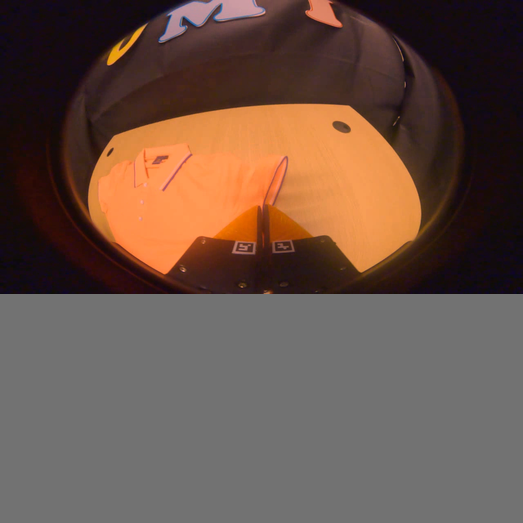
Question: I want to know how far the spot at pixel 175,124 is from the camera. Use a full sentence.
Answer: The spot at pixel 175,124 appears at a camera distance of 372 mm.

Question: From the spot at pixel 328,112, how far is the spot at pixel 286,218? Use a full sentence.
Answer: The spot at pixel 286,218 lies at a distance from the spot at pixel 328,112 of about 399 mm.

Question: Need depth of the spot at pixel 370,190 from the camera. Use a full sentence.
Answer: The spot at pixel 370,190 appears at a camera distance of 168 mm.

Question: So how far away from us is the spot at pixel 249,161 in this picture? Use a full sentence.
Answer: Measured from the camera, the spot at pixel 249,161 is 244 mm away.

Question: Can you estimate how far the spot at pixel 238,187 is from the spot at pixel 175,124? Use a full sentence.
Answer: The estimated distance from the spot at pixel 238,187 to the spot at pixel 175,124 is 350 mm.

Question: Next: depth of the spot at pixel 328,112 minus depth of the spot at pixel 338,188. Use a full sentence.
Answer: Seen from the camera, the spot at pixel 328,112 lies further off than the spot at pixel 338,188 by about 194 mm.

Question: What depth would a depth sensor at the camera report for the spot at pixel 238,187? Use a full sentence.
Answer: In this image, the depth of the spot at pixel 238,187 is roughly 202 mm.

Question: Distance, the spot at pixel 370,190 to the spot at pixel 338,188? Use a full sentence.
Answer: A straight line from the spot at pixel 370,190 to the spot at pixel 338,188 would be 75 mm long.

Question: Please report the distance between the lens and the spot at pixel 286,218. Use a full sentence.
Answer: The range from the camera to the spot at pixel 286,218 is 108 mm.

